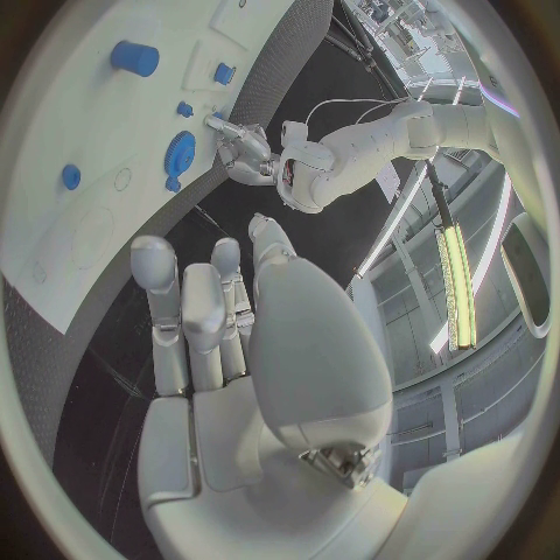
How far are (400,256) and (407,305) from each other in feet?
2.801

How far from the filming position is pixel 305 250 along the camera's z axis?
114.7 cm

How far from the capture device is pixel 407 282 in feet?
7.654

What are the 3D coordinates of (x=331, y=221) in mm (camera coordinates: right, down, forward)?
(410, -335, 1055)

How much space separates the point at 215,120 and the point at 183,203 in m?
0.183

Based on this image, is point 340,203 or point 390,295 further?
point 390,295

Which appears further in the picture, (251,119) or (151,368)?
(151,368)

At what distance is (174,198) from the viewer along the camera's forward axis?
271 millimetres

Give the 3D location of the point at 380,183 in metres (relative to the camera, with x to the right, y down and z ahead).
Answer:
(0.780, -0.564, 0.920)

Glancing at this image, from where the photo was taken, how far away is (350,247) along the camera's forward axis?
1151 mm

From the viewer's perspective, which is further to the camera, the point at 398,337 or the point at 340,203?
the point at 398,337

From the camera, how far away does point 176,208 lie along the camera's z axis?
30.4cm

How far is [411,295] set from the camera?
2334 mm

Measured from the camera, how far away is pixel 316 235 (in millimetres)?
1098

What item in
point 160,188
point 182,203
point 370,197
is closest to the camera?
point 160,188

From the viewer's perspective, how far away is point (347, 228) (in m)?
1.080

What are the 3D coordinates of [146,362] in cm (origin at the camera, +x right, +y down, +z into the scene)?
(-60.0, 31.1, 55.5)

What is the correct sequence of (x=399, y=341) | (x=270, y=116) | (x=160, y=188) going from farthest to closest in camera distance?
1. (x=399, y=341)
2. (x=270, y=116)
3. (x=160, y=188)

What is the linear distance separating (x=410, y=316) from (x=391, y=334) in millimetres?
464

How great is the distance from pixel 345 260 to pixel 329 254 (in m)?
0.158

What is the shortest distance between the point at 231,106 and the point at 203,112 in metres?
0.095

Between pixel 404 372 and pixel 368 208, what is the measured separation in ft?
8.320

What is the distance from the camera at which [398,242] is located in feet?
7.439
